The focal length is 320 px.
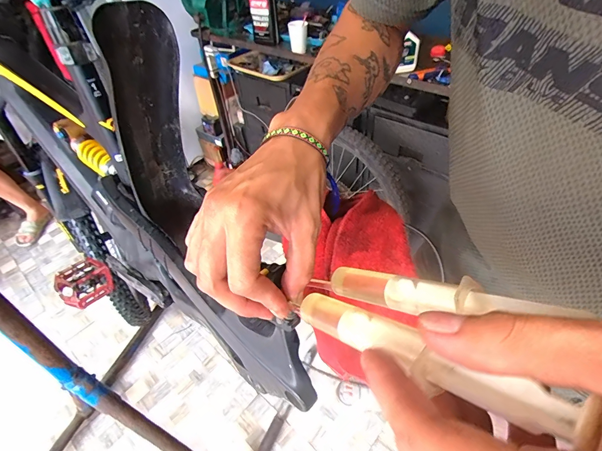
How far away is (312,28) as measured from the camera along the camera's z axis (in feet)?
4.199

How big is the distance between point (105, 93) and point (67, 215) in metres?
0.517

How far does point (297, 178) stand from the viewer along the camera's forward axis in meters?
0.224

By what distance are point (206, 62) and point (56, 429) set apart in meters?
1.629

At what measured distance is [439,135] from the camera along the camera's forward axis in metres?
1.100

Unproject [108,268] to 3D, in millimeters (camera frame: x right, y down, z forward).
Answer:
(-403, 91, 682)

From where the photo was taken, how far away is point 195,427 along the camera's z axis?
1.142 m

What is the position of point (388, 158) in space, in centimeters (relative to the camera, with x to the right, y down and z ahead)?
(30.0, -23.0, 111.5)

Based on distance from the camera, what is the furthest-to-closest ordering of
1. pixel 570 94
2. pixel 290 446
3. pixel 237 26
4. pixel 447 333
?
pixel 237 26
pixel 290 446
pixel 570 94
pixel 447 333

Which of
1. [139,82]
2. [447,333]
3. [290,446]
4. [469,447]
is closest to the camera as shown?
[469,447]

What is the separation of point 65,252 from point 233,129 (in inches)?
44.63

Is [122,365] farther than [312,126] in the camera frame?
Yes

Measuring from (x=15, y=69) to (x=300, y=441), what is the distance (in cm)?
126.9

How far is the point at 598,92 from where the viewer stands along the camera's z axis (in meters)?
0.178

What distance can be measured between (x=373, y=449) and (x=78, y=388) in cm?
89.2

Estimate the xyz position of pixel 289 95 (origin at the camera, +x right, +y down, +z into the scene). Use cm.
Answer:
(-4.9, -54.1, 134.8)

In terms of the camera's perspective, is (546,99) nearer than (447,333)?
No

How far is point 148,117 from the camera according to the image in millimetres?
435

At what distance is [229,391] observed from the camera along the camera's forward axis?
47.77 inches

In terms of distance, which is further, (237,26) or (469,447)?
(237,26)

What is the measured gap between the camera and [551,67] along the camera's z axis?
195 millimetres

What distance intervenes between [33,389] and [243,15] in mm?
1778

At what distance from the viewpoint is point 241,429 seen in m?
1.127
